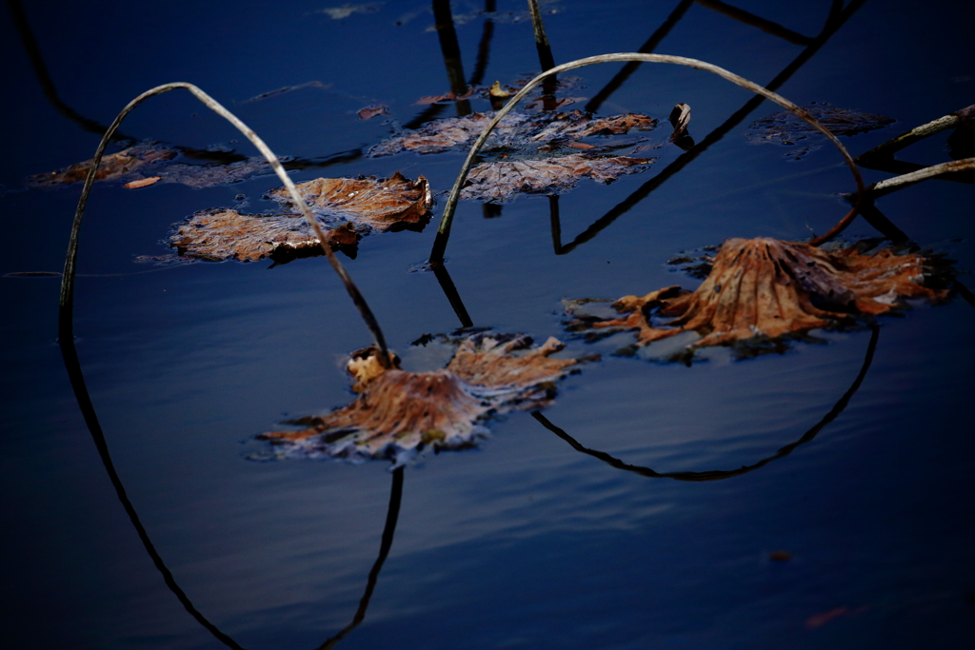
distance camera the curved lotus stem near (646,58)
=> Roughly 109.6cm
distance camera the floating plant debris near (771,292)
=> Roughly 107.5cm
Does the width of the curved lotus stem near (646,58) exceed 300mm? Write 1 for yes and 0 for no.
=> 1
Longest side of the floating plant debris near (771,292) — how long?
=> Roughly 35.0cm
